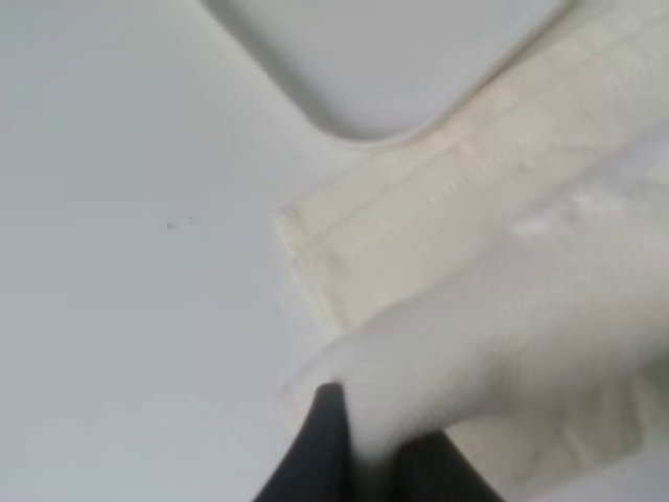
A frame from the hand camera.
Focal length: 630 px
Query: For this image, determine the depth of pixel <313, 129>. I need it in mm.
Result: 242 millimeters
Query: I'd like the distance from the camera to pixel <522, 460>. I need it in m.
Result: 0.190 meters
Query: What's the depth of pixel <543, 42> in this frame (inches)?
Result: 8.8 inches
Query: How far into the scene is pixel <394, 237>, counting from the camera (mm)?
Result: 221 millimeters
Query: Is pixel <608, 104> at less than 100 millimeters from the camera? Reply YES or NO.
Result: NO
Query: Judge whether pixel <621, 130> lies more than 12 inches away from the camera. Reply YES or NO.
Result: NO
